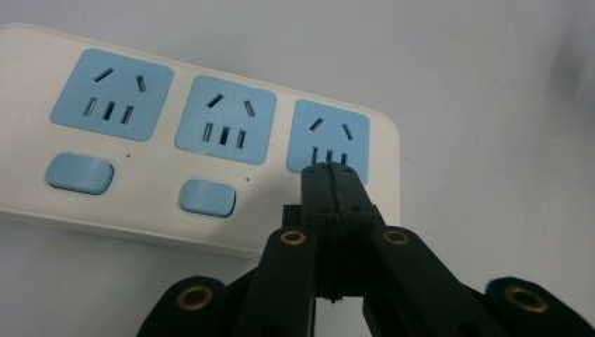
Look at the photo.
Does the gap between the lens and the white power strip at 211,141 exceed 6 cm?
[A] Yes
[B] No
A
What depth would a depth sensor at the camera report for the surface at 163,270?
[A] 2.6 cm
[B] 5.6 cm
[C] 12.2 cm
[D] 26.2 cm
C
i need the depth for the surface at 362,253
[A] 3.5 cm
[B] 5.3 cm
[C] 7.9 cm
C
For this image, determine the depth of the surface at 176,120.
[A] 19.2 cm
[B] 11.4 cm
B
